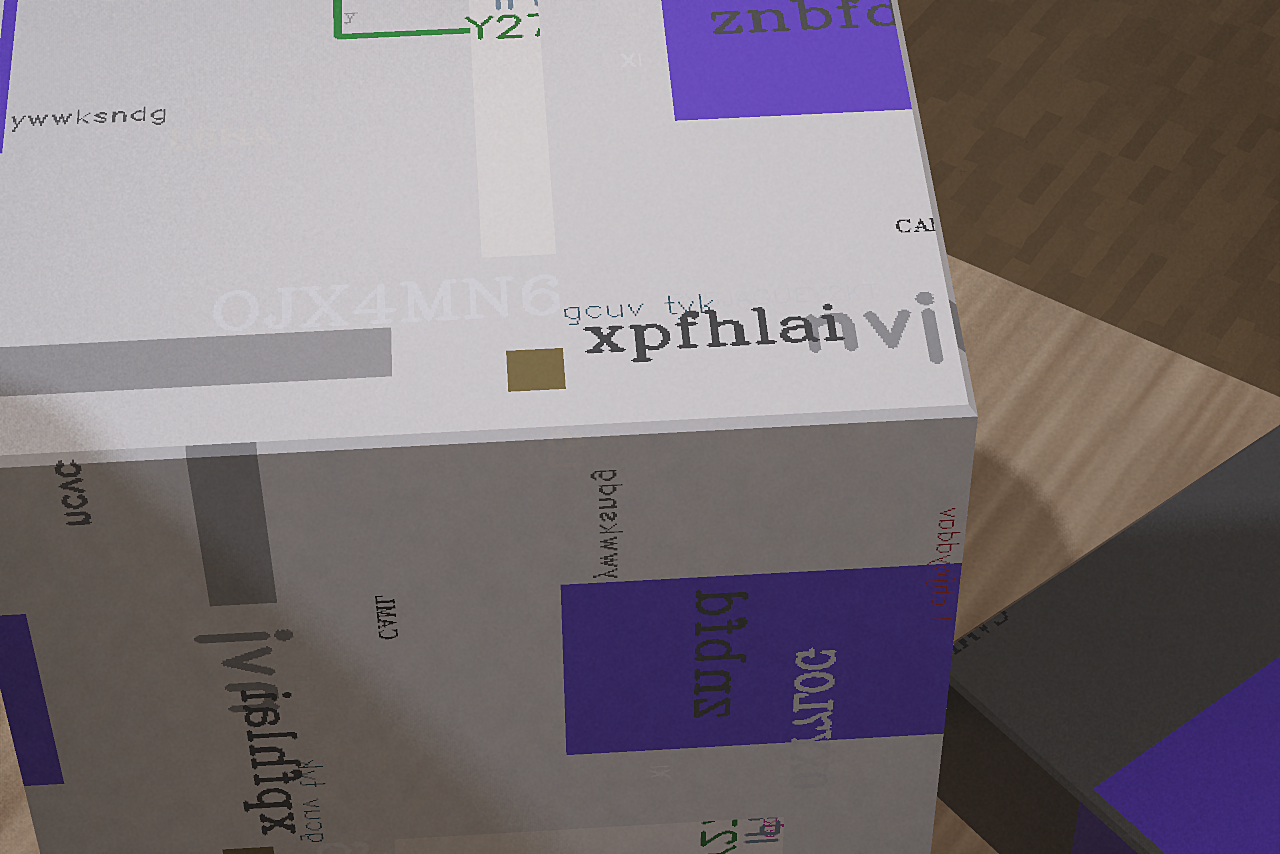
Prompt: From where this photo was taken, how far away is the spot at pixel <177, 635>?
Response: 30.6 cm.

Prompt: is the spot at pixel <194, 699> more distant from the lens than the spot at pixel <1261, 532>
Write 1 for yes and 0 for no.
Response: 0

Prompt: Tell me the distance between the spot at pixel <395, 555> and the spot at pixel <1243, 317>.
Response: 156.0 cm.

Prompt: whats closer to the camera the spot at pixel <792, 198> or the spot at pixel <1243, 317>
Response: The spot at pixel <792, 198>.

Prompt: Any idea how far the spot at pixel <194, 699> is from the spot at pixel <177, 635>?
Response: 1.0 cm.

Prompt: What's the length of the vector from the spot at pixel <498, 24> to the spot at pixel <1261, 532>?
Response: 17.9 cm.

